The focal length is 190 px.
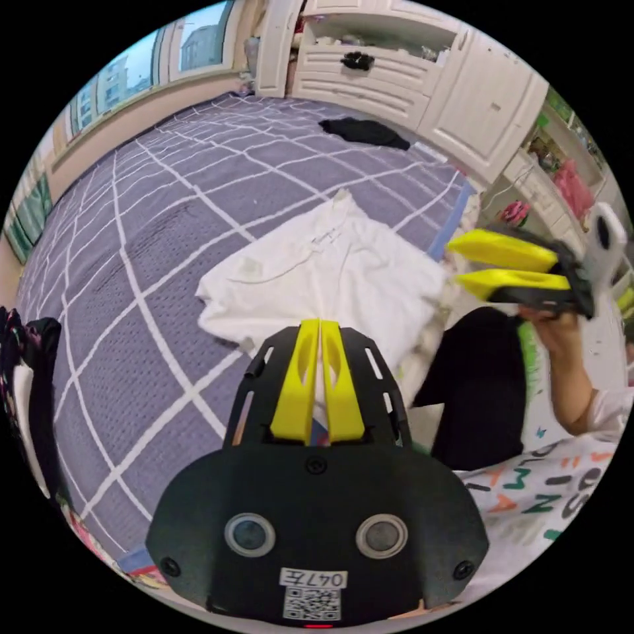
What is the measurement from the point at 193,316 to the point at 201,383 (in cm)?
10.4

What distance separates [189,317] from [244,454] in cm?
27.4

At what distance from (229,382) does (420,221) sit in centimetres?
60.2

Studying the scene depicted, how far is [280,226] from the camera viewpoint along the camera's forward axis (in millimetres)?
317

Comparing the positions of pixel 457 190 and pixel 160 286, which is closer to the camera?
pixel 160 286

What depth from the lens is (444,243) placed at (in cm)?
43.5

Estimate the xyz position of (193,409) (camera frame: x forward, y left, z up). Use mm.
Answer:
(201, 170, -119)

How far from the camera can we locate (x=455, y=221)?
0.52 metres

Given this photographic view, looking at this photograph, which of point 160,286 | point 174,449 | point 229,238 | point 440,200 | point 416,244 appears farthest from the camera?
point 440,200

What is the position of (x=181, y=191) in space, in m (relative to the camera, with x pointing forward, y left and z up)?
(0.357, 0.393, 0.370)

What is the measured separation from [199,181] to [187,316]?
1.459ft

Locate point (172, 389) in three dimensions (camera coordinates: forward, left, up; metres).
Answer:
(0.203, 0.208, -0.097)

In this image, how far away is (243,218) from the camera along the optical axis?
342 mm

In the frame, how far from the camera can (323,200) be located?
0.40 metres

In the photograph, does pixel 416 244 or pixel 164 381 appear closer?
pixel 164 381

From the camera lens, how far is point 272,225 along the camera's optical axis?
0.34m

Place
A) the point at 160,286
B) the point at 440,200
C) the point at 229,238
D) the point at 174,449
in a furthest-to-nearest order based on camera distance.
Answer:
1. the point at 440,200
2. the point at 229,238
3. the point at 160,286
4. the point at 174,449

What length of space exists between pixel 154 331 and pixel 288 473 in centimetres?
31.6

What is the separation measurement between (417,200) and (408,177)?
18.7cm

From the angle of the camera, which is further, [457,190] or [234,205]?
[457,190]

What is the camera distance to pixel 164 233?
11.83 inches

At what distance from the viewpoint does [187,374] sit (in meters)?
0.22

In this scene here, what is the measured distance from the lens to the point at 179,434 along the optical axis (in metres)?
0.18
